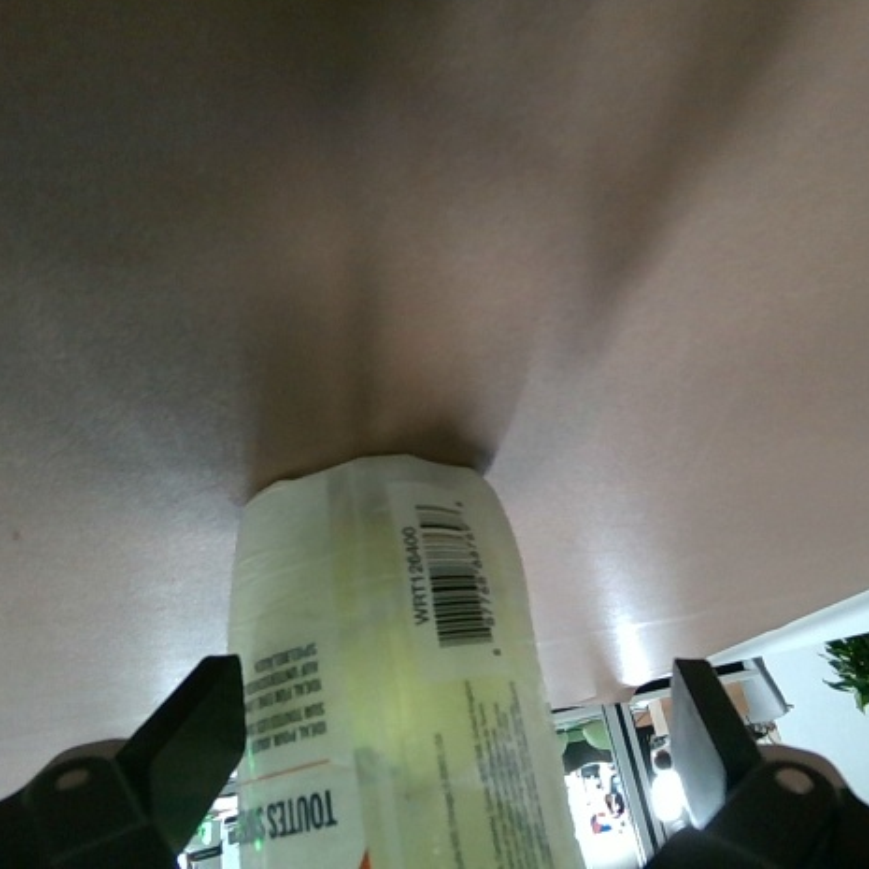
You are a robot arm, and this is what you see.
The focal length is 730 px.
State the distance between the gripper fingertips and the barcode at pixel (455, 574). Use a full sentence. From the end effector fingertips to the barcode at pixel (455, 574) it is 0.032 metres.
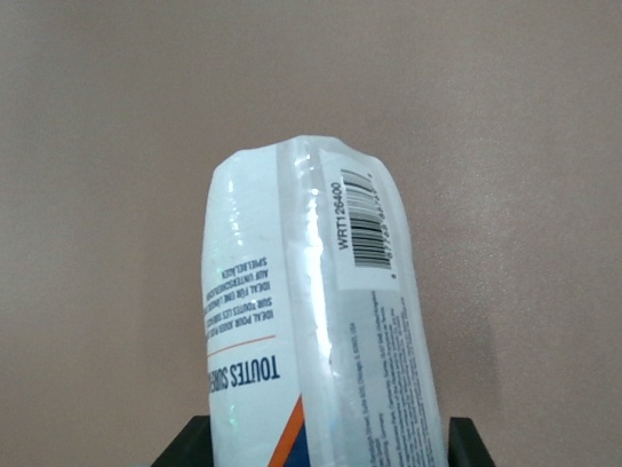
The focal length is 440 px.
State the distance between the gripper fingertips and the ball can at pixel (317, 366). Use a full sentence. From the end effector fingertips to the ball can at pixel (317, 366) it is 0.070 metres.
